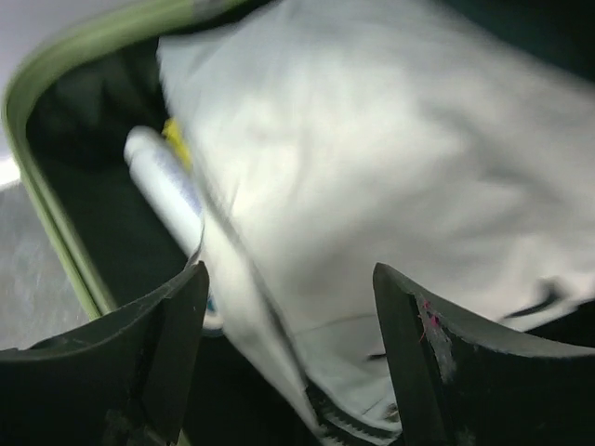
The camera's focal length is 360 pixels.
### distance from camera to point (185, 398) (metres)? Reply in plain English.
Maybe 0.117 metres.

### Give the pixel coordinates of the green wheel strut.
I can't spot any green wheel strut.

### What's the spatial distance between point (579, 123) and point (215, 122) (metres)? Reply in plain English.
Looks like 0.220 metres.

### Give a pixel on the white tube, and its distance along the optical axis in metres.
(165, 186), 0.293 metres

### Locate the white garment and estimate the distance from the camera (metres).
(372, 158), 0.209 metres

